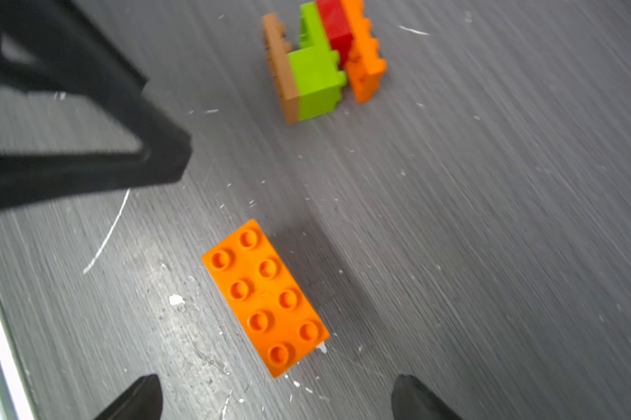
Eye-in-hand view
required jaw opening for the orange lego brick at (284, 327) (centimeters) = 2.9
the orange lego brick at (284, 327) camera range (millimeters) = 121
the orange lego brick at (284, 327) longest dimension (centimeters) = 6.0
